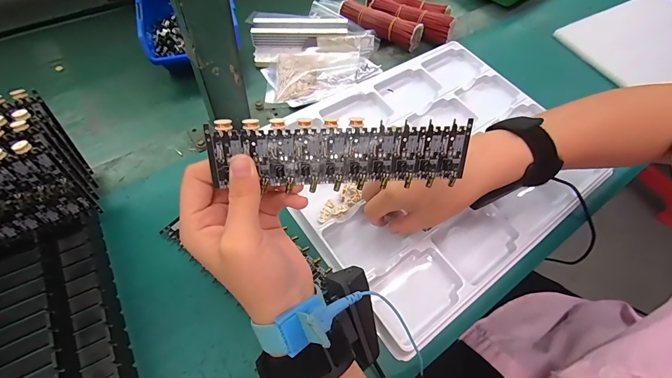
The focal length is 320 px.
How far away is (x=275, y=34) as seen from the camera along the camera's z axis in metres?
0.471

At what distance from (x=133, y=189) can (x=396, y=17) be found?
17.18 inches

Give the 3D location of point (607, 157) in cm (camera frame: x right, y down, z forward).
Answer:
(23.5, -2.7, 28.0)

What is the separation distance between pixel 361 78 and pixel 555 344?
392 millimetres

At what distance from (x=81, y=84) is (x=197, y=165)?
0.366 meters

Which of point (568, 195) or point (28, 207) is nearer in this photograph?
point (28, 207)

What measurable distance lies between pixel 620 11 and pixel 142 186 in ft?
2.634

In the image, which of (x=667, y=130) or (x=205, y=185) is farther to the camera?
(x=667, y=130)

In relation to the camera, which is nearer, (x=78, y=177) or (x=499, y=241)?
(x=78, y=177)

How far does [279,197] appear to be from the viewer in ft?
0.710

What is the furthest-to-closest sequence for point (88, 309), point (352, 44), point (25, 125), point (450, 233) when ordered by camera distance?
point (352, 44), point (450, 233), point (88, 309), point (25, 125)

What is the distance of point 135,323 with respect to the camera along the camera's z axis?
0.275 meters

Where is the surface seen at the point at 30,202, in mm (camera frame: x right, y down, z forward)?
(-244, 10, 259)

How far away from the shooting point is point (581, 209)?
36.8 cm

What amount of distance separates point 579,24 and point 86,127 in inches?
29.74

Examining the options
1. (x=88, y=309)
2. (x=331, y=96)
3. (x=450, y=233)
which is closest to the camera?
(x=88, y=309)

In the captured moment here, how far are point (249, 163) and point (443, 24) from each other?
0.429m

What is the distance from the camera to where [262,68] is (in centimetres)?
47.1

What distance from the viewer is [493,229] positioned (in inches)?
13.82

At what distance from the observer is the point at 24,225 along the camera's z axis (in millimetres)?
268

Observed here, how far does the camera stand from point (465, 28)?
55.0 cm

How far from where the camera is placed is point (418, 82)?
0.459 m

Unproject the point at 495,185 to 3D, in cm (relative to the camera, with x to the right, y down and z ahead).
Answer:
(13.2, -0.3, 26.7)
